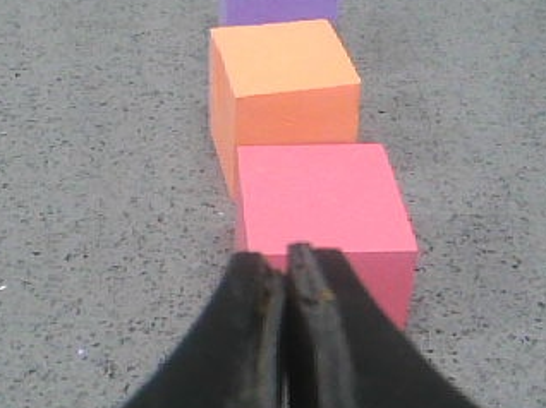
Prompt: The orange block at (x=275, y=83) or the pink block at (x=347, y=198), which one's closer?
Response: The pink block.

